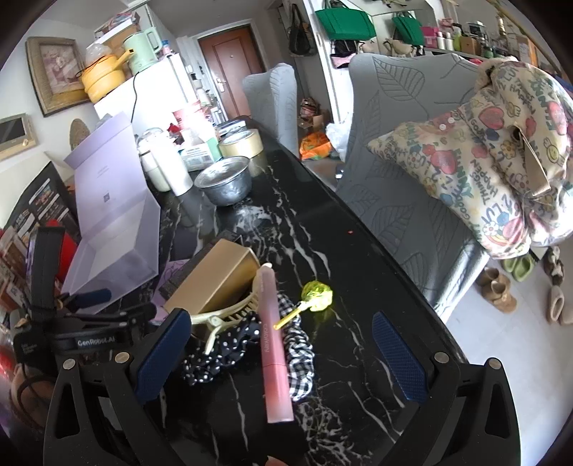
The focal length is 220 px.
How far is the pink tube at [274, 340] away from the spot at [213, 334] (centimetres)? Round it.

approx. 5 centimetres

How far is the spot at [383, 281] away from the steel bowl at [225, 183] (centimetres)? Round it.

approx. 25 centimetres

How far is the spot at [167, 213] away from the spotted scrunchie at [229, 349] (centimetres)? Round it.

approx. 36 centimetres

